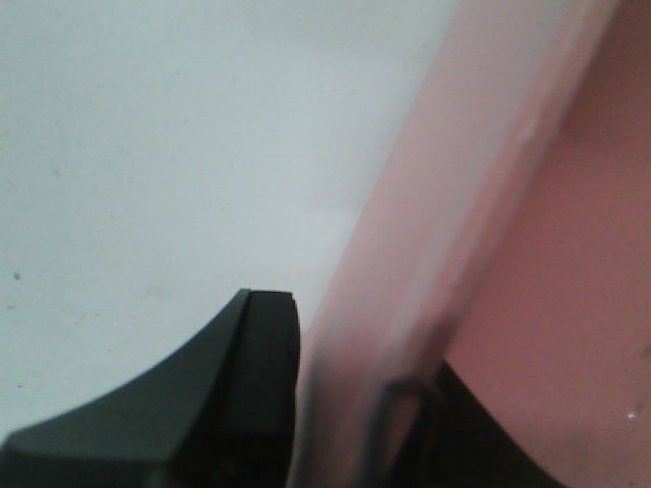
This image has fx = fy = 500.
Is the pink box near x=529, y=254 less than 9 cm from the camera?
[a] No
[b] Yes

[a] No

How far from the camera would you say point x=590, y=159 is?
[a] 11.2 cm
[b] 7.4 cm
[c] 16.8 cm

[c] 16.8 cm

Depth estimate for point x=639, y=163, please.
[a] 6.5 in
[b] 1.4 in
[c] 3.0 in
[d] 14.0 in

[a] 6.5 in

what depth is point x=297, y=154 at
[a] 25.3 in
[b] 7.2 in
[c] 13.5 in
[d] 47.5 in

[b] 7.2 in

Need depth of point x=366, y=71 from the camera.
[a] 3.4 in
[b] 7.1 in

[b] 7.1 in

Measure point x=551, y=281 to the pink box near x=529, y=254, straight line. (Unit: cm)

1.3 cm.

